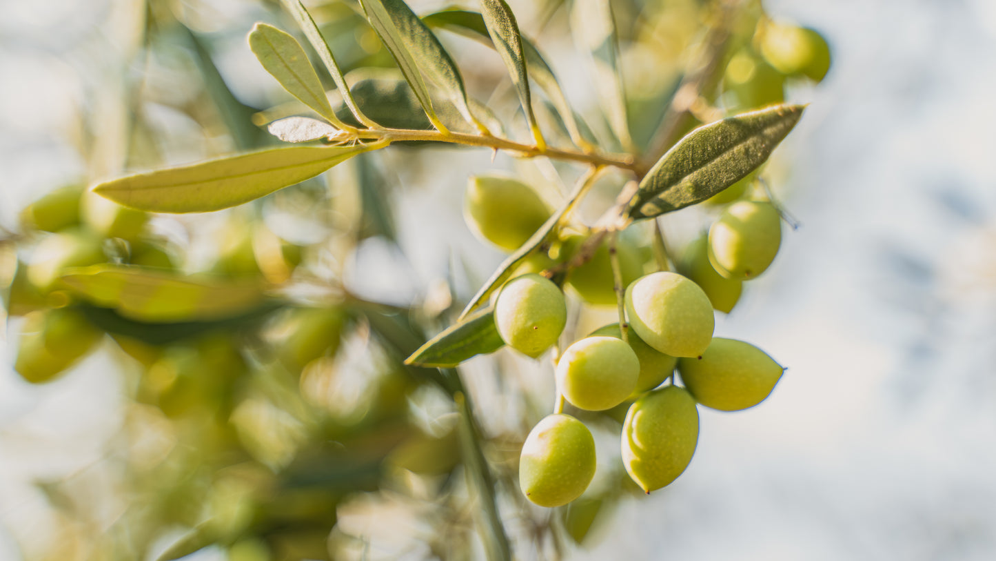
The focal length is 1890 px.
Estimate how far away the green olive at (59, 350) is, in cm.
51.4
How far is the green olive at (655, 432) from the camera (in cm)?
41.0
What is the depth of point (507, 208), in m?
0.449
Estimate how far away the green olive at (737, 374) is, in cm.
41.5
